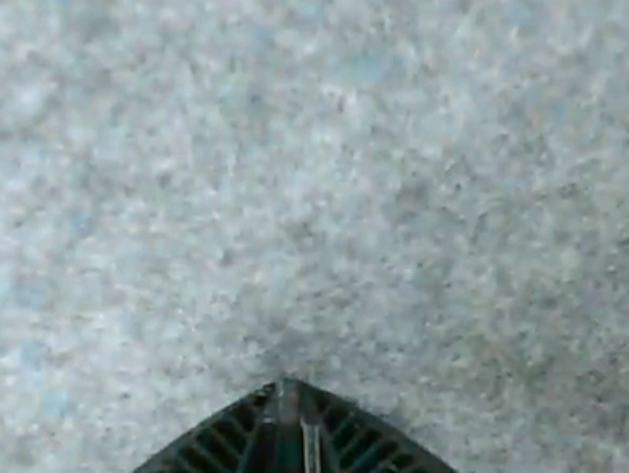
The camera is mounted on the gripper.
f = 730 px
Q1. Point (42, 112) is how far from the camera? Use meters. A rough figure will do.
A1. Roughly 0.11 m.

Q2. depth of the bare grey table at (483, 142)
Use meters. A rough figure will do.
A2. Its depth is about 0.11 m.

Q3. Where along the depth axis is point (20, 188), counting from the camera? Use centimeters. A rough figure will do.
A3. Around 11 cm.

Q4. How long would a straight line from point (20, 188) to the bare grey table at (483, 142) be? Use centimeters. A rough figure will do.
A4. roughly 7 cm

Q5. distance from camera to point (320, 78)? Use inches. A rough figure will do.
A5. Depth: 4 in.

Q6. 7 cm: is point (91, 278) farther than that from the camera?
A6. Yes

